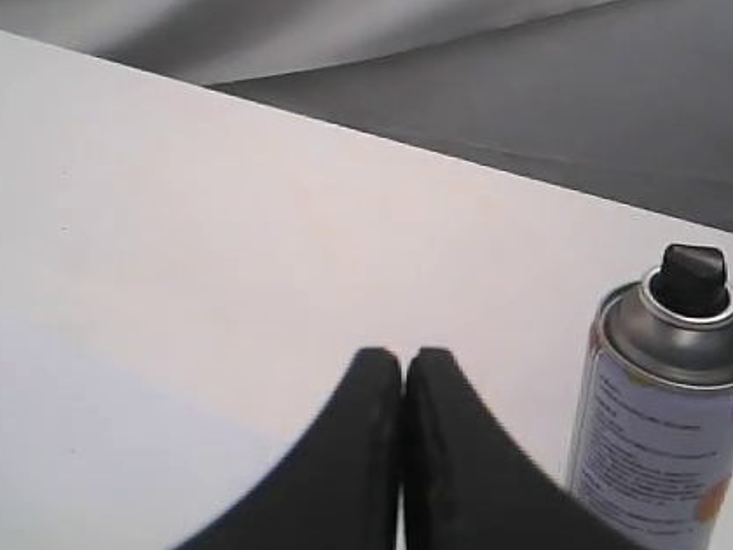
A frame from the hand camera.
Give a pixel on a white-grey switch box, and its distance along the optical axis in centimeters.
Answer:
Not in frame
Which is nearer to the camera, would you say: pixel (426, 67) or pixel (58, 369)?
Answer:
Pixel (58, 369)
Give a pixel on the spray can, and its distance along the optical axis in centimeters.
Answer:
(671, 433), 29 cm
